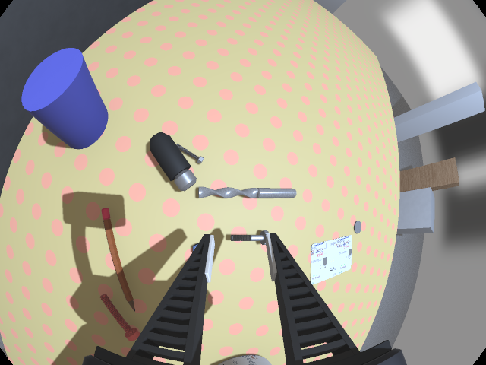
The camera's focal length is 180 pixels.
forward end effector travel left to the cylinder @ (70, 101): 0.5 centimeters
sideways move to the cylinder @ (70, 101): 11.1 centimeters to the left
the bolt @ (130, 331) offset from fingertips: 10.3 centimeters to the left, 8.2 centimeters down, 5.4 centimeters back
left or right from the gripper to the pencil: Left
